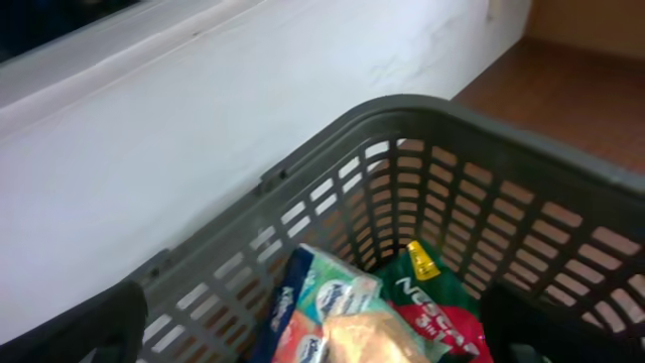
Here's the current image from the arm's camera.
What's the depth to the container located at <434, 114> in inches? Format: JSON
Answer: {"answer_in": 11.7}
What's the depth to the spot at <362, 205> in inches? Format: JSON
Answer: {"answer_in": 14.7}
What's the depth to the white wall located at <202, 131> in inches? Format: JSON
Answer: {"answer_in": 13.9}
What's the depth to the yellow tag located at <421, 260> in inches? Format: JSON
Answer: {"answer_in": 16.4}
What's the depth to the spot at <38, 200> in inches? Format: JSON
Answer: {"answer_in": 10.9}
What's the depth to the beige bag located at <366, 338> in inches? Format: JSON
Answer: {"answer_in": 10.7}
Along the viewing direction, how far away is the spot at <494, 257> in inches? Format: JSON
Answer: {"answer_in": 13.6}
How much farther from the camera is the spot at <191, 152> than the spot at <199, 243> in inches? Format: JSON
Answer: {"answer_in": 3.9}
